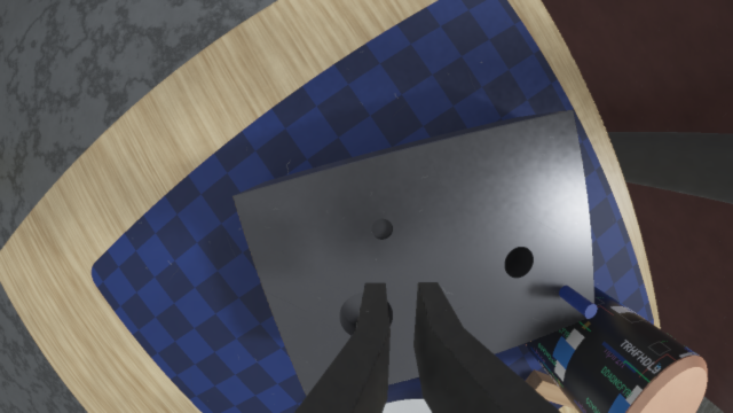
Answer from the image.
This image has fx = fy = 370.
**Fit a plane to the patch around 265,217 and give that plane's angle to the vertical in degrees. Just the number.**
90

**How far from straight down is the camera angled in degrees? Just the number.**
10

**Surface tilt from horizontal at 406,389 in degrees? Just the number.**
80

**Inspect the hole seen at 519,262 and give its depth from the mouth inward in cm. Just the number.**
2.0

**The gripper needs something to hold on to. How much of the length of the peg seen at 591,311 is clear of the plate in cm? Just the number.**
2.5

